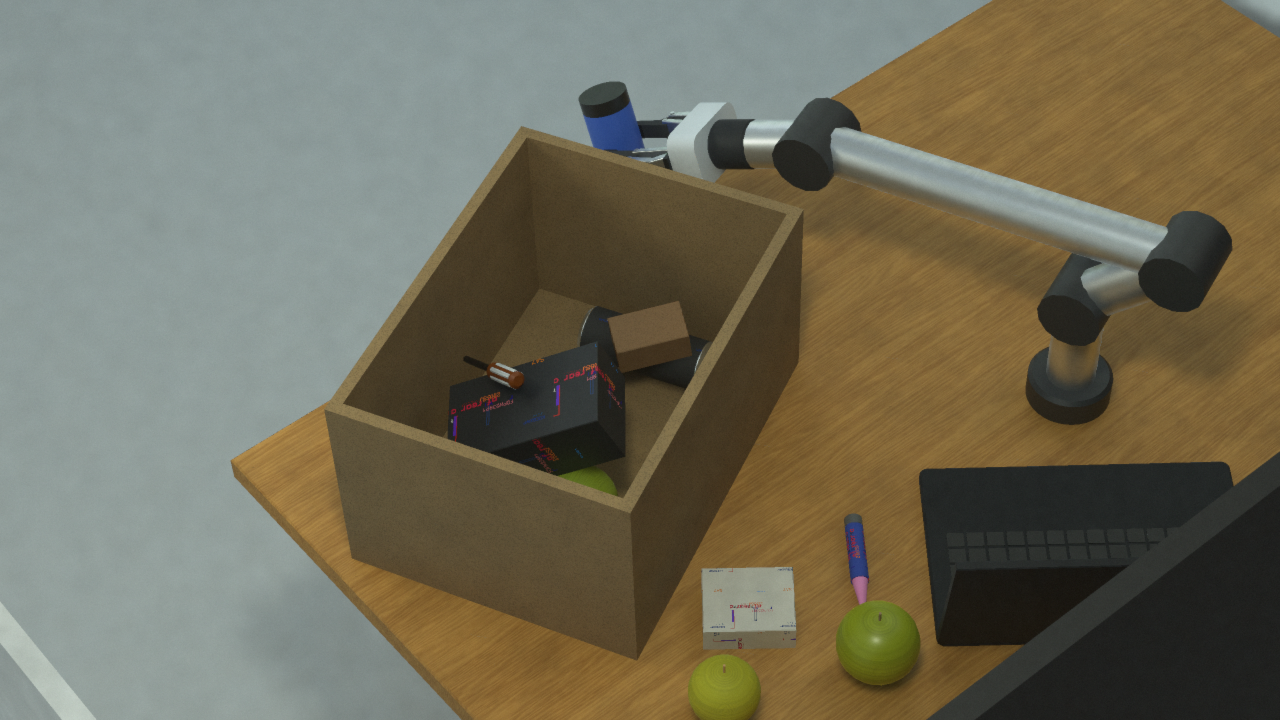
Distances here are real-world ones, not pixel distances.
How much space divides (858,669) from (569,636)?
27.5cm

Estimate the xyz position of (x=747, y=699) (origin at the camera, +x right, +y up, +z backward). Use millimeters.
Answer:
(95, -301, -2198)

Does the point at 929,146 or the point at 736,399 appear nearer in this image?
the point at 736,399

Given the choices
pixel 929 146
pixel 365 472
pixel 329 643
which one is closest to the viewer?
pixel 365 472

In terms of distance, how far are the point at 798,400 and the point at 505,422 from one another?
33.6 centimetres

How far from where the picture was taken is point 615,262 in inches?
99.03

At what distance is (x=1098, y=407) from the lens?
8.030 ft

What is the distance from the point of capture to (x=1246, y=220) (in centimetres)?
264.2

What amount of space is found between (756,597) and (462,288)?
415 millimetres

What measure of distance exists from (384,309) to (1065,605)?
4.989ft

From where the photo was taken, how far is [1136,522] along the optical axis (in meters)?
2.362

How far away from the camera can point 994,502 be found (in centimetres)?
238.2

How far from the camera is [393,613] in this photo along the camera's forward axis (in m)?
2.328

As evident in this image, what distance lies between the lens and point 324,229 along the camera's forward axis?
3.601 meters

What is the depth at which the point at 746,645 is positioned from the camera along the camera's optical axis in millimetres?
2286

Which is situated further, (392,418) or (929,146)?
(929,146)

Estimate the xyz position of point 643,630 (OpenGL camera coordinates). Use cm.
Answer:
(0.3, -24.8, -227.4)

